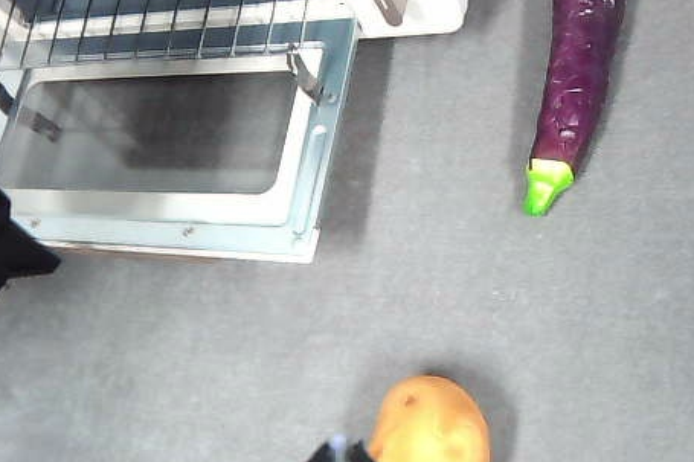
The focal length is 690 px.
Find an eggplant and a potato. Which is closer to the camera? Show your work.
Eggplant: at (575, 77), depth ≈ 38.9 cm
Potato: at (433, 450), depth ≈ 34.5 cm
Depths: 34.5 < 38.9
Closer to the camera: potato
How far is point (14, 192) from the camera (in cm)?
48.8
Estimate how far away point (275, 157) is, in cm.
48.4
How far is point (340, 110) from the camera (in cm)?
42.4
